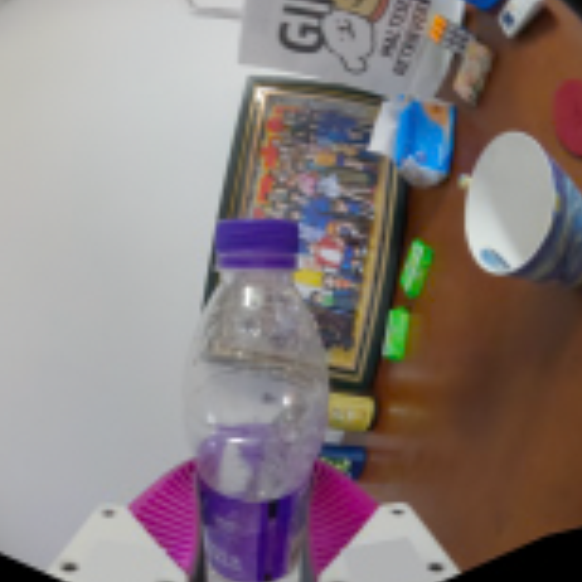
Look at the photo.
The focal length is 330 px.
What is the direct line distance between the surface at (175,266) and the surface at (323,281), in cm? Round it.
Approx. 30 cm
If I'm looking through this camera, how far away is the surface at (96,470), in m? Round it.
Approx. 0.65 m
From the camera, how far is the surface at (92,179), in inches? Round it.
Approx. 25 in
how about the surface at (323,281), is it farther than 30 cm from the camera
Yep
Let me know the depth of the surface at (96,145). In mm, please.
Approx. 631 mm
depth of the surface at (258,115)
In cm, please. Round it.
Approx. 61 cm
